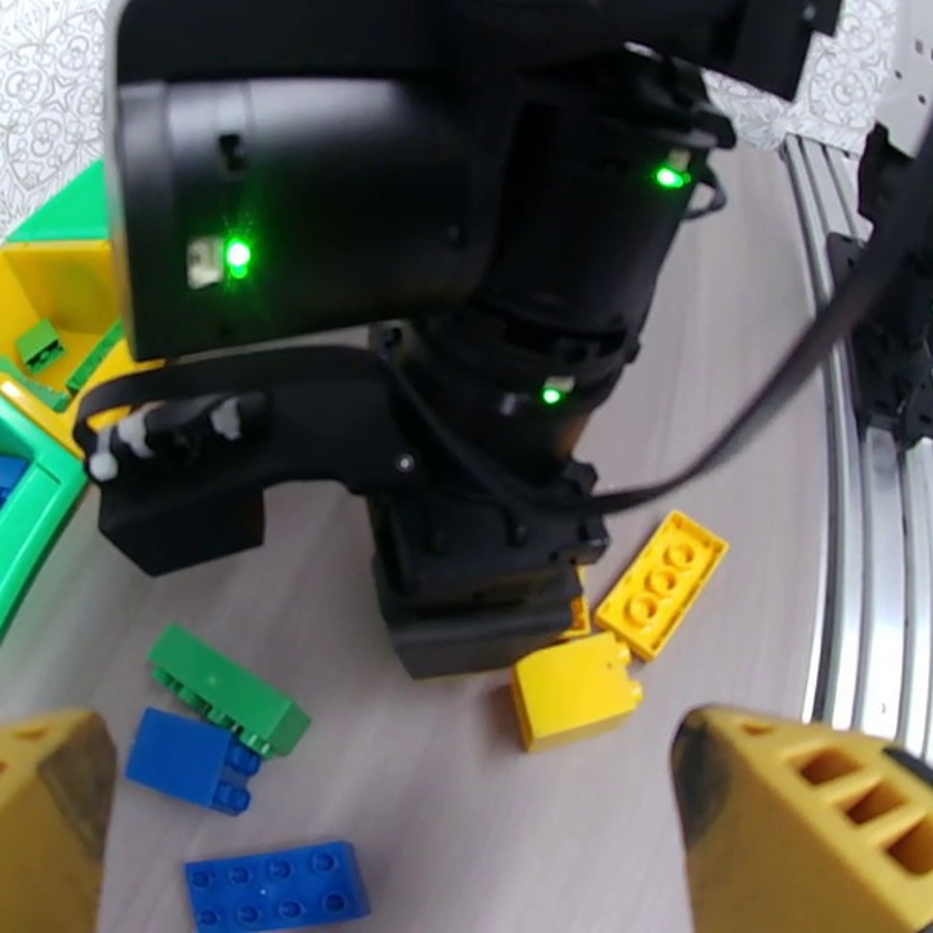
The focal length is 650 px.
- Would moving right or moving left take the gripper away from the yellow lego seen at <646, 606>?
- Left
- which direction does the yellow lego seen at <646, 606> need to be dragged to reach the chunky blue plastic block seen at <309, 886>, right or left?
- Left
- The green studded plastic brick seen at <227, 694> stays where it is. Does the yellow lego seen at <646, 606> need to be moved left or right to reach it?
- Left
- In the photo, which way is toward the chunky blue plastic block seen at <309, 886> for the gripper, vertically speaking?
- Down
